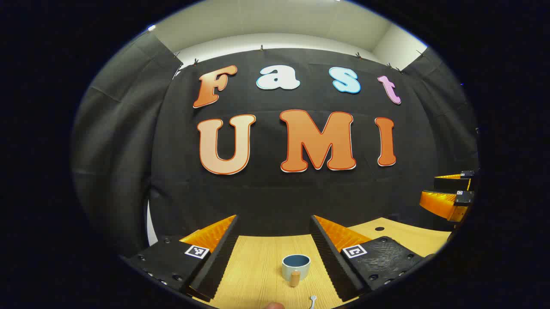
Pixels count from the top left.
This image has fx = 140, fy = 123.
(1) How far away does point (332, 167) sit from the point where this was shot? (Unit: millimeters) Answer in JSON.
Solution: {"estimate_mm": 585}
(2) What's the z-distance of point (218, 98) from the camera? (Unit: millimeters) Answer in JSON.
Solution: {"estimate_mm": 615}
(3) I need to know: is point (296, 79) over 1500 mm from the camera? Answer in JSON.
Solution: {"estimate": false}
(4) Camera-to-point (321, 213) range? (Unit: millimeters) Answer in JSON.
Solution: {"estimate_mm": 581}
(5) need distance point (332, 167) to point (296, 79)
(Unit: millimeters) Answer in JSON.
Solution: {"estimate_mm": 539}
